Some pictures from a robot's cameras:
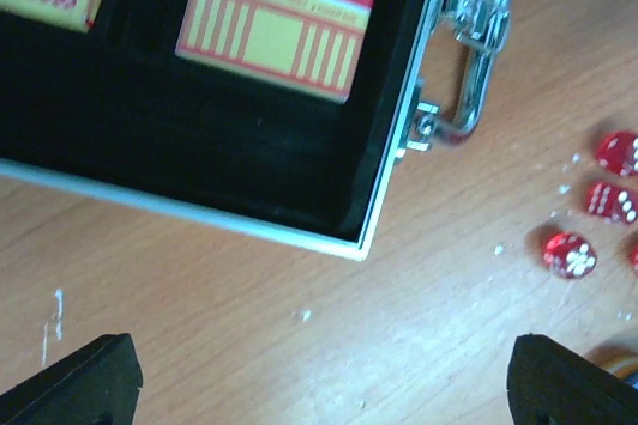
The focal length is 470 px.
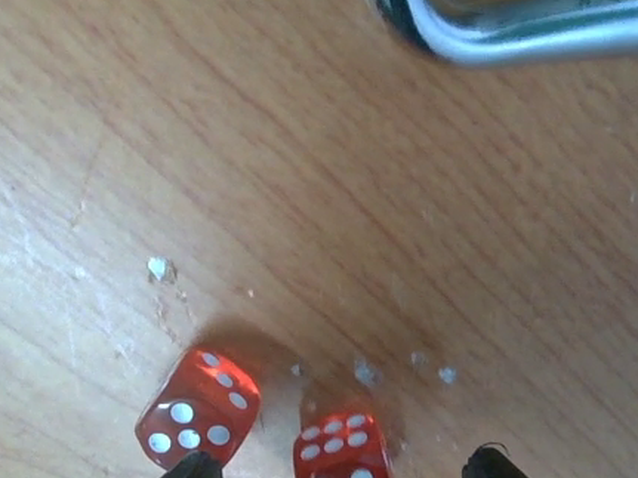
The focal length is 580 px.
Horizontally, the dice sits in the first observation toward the right.
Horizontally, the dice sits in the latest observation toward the left.
